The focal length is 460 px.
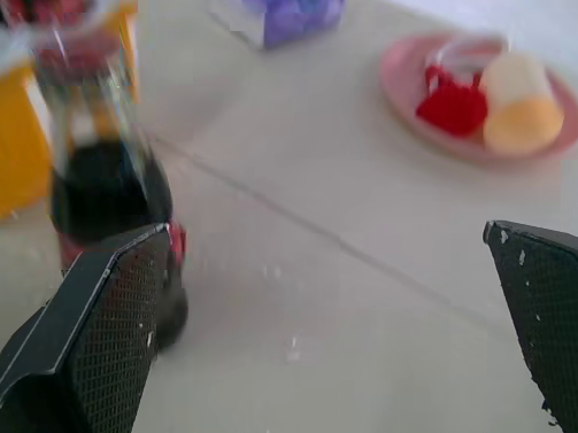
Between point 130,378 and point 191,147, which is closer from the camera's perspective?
point 130,378

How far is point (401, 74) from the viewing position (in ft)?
1.48

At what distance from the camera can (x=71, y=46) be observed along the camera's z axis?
136 millimetres

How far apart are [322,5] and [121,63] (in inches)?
16.14

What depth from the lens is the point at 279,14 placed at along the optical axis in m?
0.47

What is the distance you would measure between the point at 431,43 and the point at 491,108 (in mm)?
128

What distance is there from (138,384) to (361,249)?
252mm

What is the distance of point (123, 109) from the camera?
15.1 cm

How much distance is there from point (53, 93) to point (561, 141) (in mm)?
438

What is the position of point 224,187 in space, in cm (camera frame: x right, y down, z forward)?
(-4.8, -2.1, 33.5)

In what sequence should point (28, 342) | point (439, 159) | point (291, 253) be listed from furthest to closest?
point (439, 159), point (291, 253), point (28, 342)

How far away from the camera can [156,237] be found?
91 millimetres

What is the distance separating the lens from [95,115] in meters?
0.15

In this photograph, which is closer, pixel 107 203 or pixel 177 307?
pixel 107 203

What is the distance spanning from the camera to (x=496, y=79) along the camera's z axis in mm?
410

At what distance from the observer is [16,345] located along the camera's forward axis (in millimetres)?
58

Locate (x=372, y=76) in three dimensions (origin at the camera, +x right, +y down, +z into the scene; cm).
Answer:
(8.5, -14.3, 46.4)

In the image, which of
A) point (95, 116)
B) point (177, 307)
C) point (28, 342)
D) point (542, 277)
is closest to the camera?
point (28, 342)

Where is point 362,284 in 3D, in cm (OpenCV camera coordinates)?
(4.8, 4.4, 30.0)

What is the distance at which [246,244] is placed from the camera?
1.001 ft

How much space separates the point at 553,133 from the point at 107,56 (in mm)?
393

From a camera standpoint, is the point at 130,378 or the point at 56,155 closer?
the point at 130,378

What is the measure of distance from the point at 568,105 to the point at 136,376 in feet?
1.66
